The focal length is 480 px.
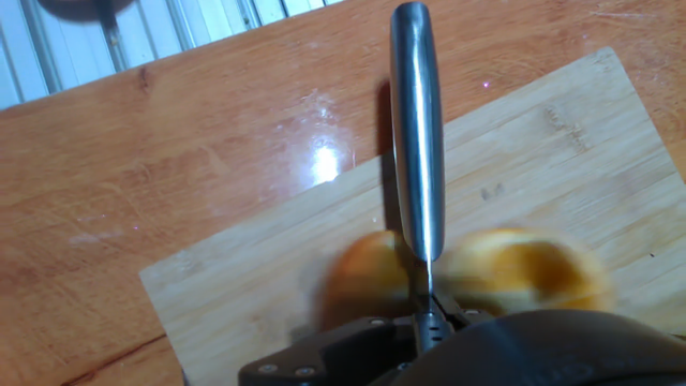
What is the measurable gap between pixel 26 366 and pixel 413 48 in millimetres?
300

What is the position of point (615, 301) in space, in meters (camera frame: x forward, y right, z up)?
(0.303, 0.166, -0.066)

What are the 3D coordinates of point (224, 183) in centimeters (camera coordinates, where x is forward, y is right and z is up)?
(31.5, -8.1, 0.7)

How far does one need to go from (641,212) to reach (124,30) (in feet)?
1.160

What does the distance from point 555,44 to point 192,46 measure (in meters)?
0.245

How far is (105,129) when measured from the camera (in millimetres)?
314

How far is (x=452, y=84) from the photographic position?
0.327 m

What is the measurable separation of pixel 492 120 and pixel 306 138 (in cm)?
12.1

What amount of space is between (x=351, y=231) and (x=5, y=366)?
0.759ft

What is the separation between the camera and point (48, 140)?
31.2 cm

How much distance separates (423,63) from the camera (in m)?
0.203

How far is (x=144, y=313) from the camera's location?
12.10 inches

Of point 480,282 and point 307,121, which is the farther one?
point 307,121

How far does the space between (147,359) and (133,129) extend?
0.147 meters

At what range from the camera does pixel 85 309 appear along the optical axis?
12.04 inches

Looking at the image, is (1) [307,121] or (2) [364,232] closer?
(2) [364,232]

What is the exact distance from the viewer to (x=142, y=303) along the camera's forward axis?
12.11 inches

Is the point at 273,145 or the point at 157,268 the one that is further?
the point at 273,145

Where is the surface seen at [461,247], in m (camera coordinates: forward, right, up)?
(0.294, 0.068, -0.032)

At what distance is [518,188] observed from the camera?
12.03 inches

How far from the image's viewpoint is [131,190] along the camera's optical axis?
31.2 cm
